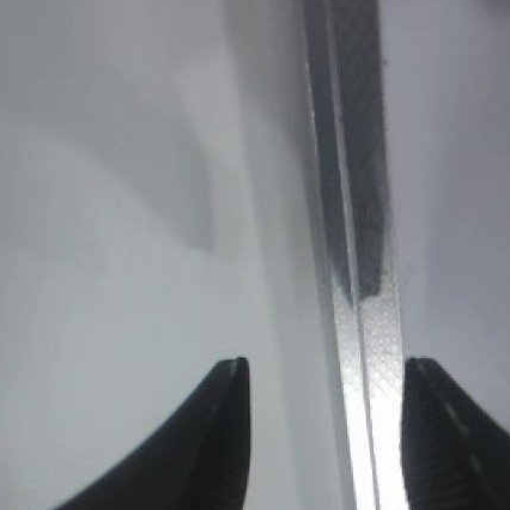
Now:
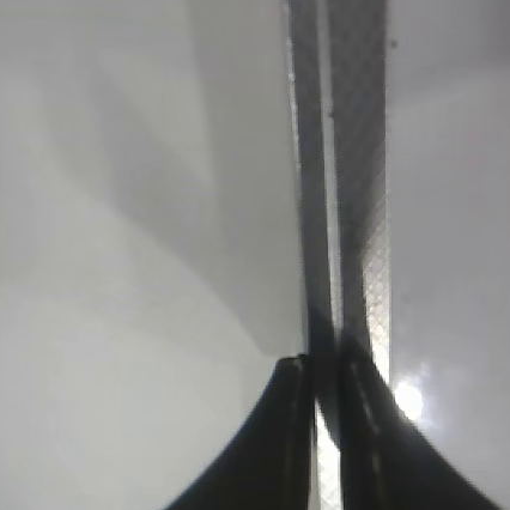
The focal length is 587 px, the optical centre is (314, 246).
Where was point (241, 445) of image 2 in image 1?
on the gripper
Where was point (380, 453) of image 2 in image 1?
on the gripper
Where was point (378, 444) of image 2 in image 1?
on the gripper
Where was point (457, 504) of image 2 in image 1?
on the gripper
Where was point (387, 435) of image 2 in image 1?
on the gripper
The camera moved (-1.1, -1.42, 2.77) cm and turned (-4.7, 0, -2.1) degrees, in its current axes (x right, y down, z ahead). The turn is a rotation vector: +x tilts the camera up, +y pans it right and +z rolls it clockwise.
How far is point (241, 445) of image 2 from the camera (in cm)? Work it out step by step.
In image 1: it moves with the camera, so can't triangulate
Estimated depth ≈ 8.4 cm
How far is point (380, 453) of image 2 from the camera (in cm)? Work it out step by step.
In image 1: it moves with the camera, so can't triangulate
Estimated depth ≈ 8.2 cm
